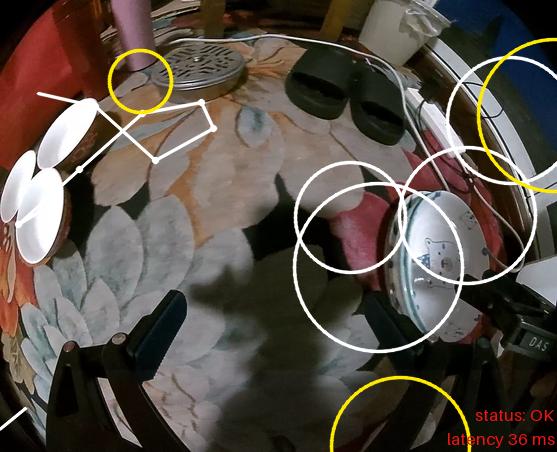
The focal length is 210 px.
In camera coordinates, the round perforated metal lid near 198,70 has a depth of 211 mm.
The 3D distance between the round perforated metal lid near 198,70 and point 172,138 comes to 106 mm.
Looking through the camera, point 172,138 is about 217 mm away.
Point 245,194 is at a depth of 215 mm.
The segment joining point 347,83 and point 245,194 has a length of 225 mm.
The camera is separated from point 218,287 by 187 mm.
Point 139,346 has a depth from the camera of 62 mm.
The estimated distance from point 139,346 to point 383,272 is 237 mm.
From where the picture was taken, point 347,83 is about 244 mm away.
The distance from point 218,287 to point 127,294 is 95 mm.
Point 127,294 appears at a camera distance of 167 mm.
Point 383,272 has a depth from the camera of 223 mm.
